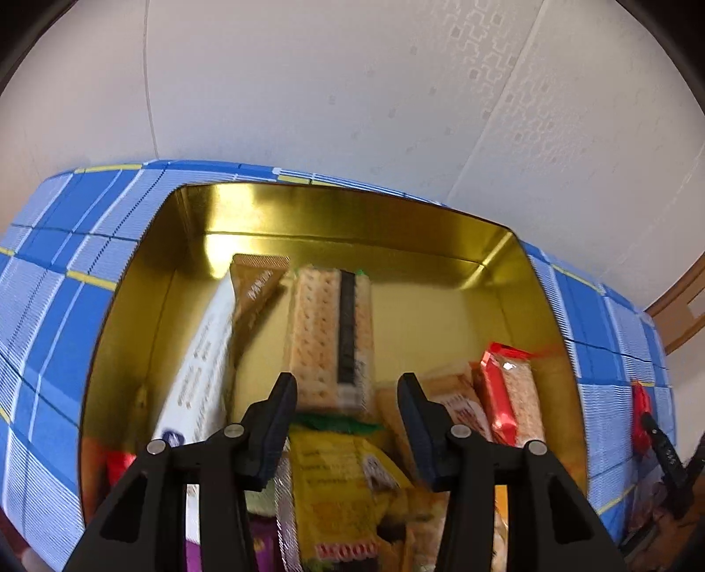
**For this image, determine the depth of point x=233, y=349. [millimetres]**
Approximately 139 millimetres.

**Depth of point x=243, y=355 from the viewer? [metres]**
I'd estimate 0.155 metres.

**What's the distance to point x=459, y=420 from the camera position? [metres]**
It's about 0.138 metres away.

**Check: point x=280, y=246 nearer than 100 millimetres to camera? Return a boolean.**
False

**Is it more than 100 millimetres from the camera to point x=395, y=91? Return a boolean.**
True

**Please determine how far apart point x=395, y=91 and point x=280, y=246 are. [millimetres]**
Looks like 191 millimetres.

